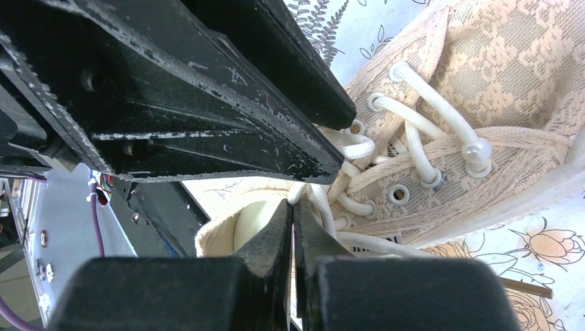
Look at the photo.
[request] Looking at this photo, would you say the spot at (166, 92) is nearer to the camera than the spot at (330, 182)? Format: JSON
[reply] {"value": true}
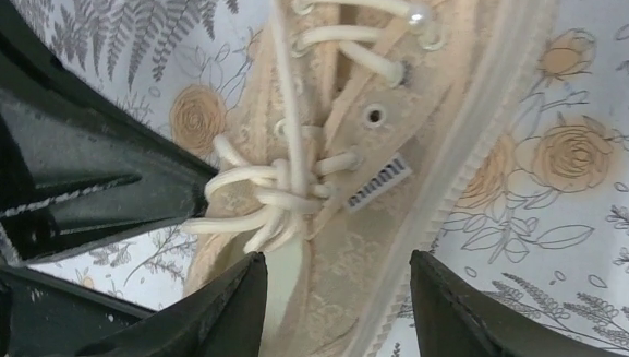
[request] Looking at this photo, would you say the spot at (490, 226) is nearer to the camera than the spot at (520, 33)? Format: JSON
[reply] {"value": false}
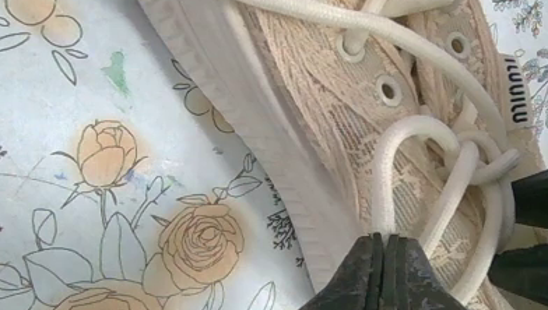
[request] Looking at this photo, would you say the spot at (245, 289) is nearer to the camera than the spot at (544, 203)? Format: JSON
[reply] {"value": false}
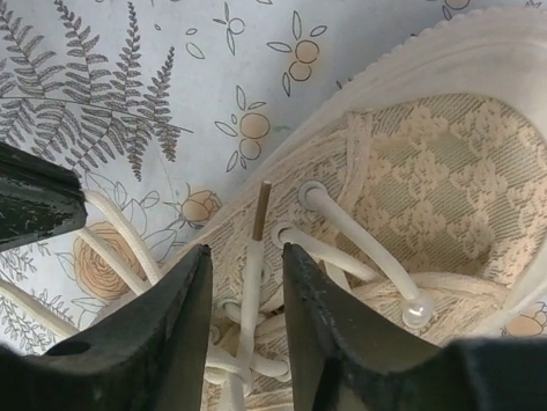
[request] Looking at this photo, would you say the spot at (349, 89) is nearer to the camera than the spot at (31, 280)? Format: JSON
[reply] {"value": true}
